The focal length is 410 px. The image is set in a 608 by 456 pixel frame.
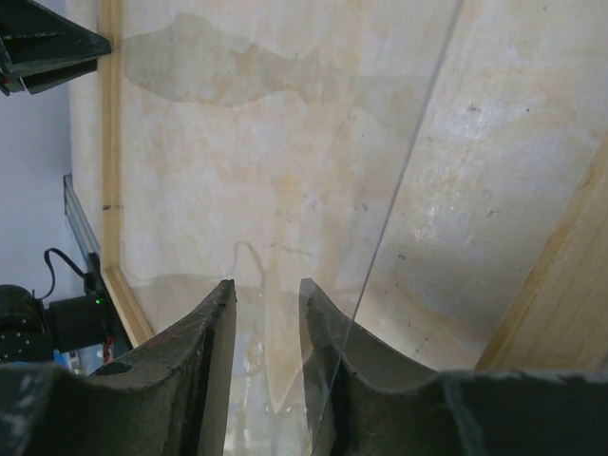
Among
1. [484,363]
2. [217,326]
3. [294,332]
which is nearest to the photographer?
[217,326]

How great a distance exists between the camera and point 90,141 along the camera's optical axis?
483 millimetres

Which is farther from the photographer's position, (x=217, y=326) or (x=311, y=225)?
(x=311, y=225)

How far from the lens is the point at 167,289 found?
0.330 metres

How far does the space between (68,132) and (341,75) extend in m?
0.638

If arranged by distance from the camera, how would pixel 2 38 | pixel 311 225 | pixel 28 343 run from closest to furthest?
pixel 311 225
pixel 2 38
pixel 28 343

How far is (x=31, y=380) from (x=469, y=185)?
0.112m

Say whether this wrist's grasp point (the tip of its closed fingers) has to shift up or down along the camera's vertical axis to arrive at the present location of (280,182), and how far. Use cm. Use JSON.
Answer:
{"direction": "up", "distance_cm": 4.2}

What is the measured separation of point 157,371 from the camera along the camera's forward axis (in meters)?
0.068

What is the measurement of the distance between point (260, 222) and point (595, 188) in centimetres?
14.0

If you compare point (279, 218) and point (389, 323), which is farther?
point (279, 218)

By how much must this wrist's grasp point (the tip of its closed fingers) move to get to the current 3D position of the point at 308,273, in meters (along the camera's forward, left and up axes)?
(0.031, -0.015, 0.002)

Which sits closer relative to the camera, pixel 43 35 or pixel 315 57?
pixel 315 57

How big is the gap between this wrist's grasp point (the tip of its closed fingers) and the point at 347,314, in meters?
0.036

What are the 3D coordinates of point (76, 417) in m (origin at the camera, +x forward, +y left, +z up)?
(0.034, 0.019, -0.016)

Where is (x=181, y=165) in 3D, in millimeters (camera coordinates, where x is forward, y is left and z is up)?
(274, 83, 42)

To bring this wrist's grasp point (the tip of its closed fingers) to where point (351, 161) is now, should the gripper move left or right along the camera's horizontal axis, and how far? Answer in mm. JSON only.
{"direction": "right", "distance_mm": 30}

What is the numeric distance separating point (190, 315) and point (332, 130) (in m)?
0.088

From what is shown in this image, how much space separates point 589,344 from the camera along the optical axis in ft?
0.326

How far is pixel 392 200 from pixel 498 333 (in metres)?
0.051

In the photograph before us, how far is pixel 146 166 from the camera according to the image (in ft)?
1.086

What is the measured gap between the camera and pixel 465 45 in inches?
4.43

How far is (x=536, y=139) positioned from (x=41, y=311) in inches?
19.76

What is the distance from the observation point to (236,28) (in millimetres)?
200

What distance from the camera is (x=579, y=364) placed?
102 millimetres

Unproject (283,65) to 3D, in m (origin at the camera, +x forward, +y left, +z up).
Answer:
(0.174, 0.009, 0.069)

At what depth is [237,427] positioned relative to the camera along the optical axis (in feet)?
0.838
